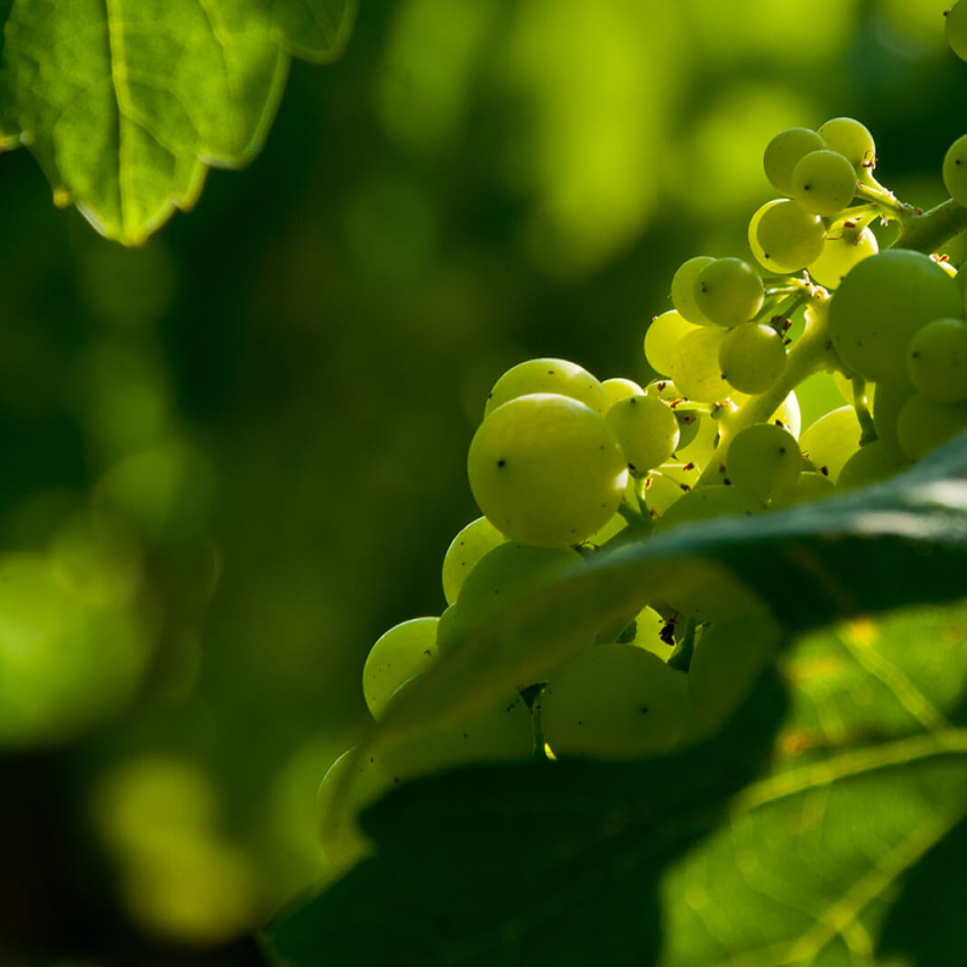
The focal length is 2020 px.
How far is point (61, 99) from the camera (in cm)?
22.5
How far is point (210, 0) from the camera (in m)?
0.223
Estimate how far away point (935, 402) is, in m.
0.165
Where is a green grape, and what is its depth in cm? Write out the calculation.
Pixel: (458, 741)
Opposite edges: (372, 758), (535, 727)
Apparent span = √((535 - 372)² + (758 - 727)²) = 166 px
Physical span ≈ 1.4 cm
Depth = focal length × physical span / apparent span = 2020 × 1.4 / 166 = 17.0 cm
